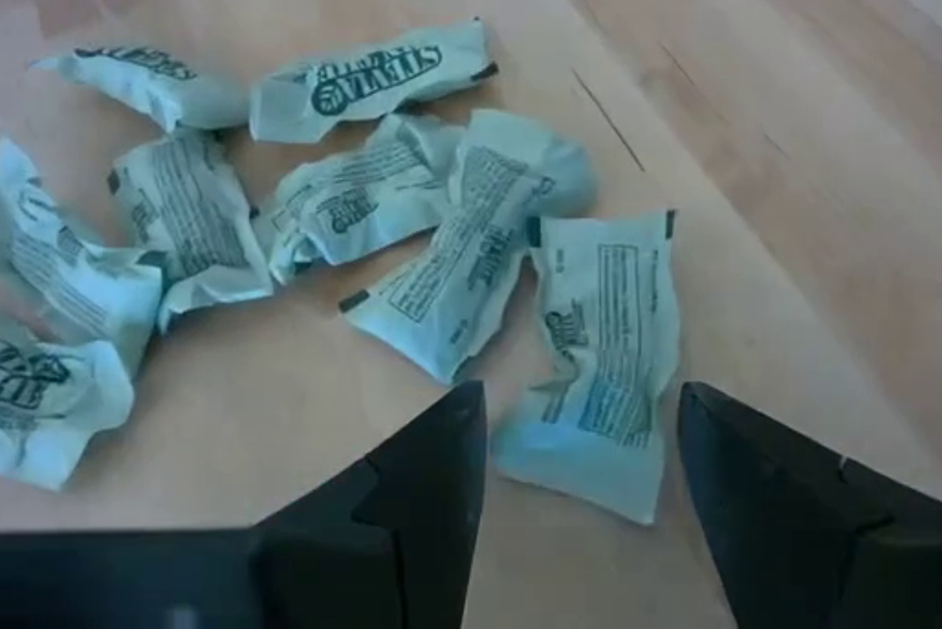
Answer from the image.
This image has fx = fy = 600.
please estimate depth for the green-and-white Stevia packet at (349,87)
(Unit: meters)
0.141 m
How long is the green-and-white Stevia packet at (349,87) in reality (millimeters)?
60 mm
